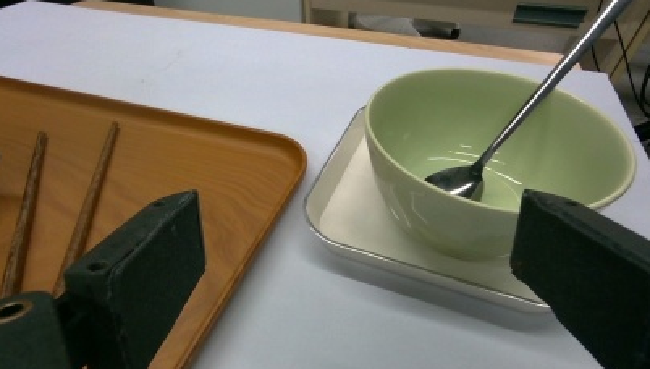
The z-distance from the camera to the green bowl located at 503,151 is 21.5 centimeters.
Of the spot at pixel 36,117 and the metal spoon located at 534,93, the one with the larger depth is the spot at pixel 36,117.
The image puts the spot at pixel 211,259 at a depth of 18.9 centimeters.
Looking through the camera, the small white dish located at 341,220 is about 20.9 centimeters away.
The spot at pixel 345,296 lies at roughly 17.5 centimeters from the camera.
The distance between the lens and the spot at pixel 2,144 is 26.7 centimeters.
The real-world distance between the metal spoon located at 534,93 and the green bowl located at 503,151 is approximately 3.8 centimeters.
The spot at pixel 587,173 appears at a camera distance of 17.0 centimeters.
